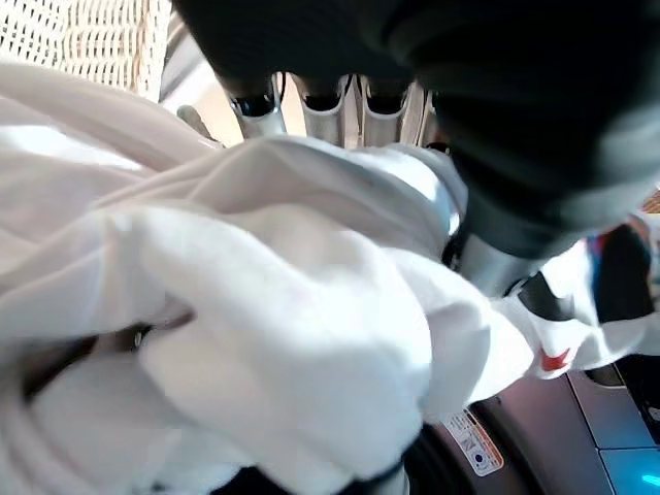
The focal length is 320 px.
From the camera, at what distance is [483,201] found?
64 mm

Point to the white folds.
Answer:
[279,310]

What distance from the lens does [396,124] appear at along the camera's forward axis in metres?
0.129

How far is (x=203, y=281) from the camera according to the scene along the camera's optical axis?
62 millimetres

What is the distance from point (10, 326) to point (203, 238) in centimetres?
4.1

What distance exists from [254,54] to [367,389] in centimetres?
7.5

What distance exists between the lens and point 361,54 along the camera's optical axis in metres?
0.063

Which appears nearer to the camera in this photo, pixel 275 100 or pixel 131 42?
pixel 275 100

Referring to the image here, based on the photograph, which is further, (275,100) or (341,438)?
(275,100)

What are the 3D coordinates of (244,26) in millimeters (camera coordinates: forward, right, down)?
(64, -18, -47)

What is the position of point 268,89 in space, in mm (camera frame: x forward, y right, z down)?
(101, -21, -55)

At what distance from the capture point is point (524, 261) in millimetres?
75

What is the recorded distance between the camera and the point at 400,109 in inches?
4.83

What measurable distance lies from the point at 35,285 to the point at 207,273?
0.034m

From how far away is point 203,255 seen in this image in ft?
0.208

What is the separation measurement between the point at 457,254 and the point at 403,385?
0.038 metres

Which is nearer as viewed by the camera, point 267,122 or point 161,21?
point 267,122

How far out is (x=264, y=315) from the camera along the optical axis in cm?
6.0
